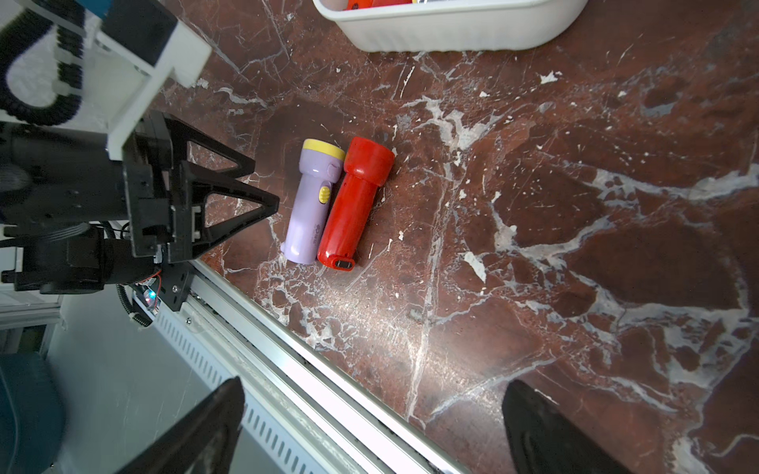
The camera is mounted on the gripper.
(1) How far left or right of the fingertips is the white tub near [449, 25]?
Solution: right by 62 millimeters
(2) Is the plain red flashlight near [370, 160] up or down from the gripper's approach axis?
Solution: up
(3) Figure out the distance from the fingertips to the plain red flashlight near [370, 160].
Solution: 189 millimeters
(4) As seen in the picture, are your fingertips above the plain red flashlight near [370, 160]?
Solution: no
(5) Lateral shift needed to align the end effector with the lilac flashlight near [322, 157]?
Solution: left by 50 millimeters
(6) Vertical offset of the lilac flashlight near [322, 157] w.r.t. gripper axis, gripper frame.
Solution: up by 37 millimeters
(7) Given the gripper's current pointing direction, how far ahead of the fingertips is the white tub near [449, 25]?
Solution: 203 millimeters
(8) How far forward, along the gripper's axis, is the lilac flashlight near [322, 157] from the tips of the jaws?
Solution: 209 millimeters
